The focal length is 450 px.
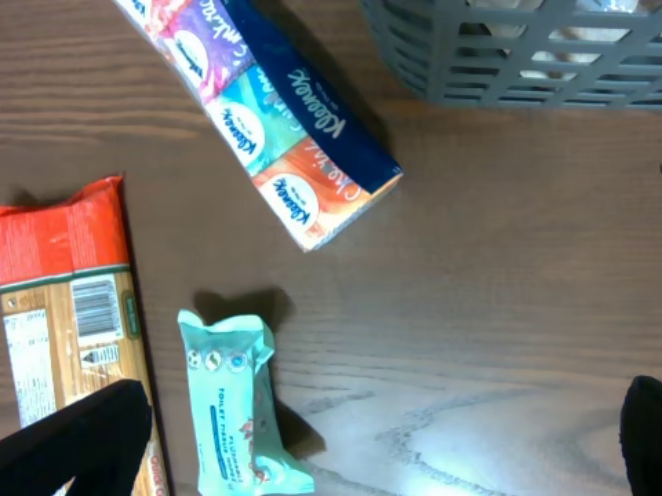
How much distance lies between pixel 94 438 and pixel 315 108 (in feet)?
0.704

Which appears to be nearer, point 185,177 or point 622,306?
point 622,306

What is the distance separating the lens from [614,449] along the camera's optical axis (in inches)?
11.22

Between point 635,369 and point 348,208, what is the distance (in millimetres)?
221

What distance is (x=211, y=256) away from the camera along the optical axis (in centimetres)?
32.6

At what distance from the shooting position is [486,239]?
30.0cm

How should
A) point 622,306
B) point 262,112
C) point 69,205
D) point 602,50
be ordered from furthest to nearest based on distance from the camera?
point 69,205 → point 622,306 → point 262,112 → point 602,50

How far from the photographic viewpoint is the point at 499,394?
29.6 centimetres

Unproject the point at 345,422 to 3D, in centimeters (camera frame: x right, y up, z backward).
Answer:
(1.1, -12.1, -31.0)

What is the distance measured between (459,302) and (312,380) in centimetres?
11.6

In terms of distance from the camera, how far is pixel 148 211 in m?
0.334

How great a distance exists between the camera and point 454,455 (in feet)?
0.983

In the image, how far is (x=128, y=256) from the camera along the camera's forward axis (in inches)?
13.18

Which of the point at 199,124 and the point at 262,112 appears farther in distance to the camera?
the point at 199,124

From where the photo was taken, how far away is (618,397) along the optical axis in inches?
11.24

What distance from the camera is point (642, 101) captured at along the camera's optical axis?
261 millimetres

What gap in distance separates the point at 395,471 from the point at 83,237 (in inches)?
10.47

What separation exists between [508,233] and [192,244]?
22.2cm

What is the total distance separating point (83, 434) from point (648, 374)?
332 millimetres

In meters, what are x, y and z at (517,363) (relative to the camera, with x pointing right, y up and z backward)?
(0.127, -0.078, -0.295)

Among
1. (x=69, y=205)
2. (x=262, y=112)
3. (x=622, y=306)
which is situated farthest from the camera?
(x=69, y=205)

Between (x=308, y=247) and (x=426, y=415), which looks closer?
(x=308, y=247)

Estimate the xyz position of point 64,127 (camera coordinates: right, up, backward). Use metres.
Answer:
(-0.198, 0.090, -0.345)
